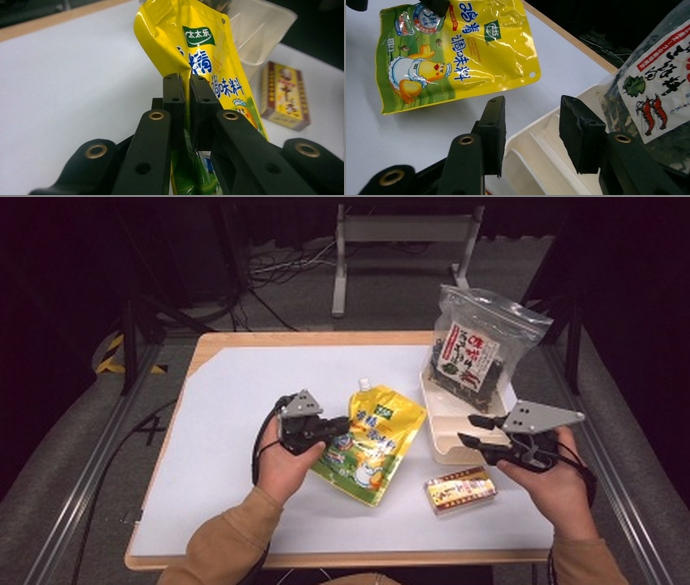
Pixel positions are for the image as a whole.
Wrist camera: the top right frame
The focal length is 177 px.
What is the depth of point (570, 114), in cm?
8.7
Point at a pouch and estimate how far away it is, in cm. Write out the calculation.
Position in the image: (455, 53)
Endpoints: (375, 64), (530, 31)
Span in pixels = sqrt((530 - 375)^2 + (64 - 31)^2) = 158 px
Physical span: about 20.2 cm
Depth = focal length * physical span / span in pixels = 177 * 20.2 / 158 = 22.6 cm
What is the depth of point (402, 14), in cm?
23.0
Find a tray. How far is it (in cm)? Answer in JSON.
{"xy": [540, 162], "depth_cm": 20.2}
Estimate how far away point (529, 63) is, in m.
0.209
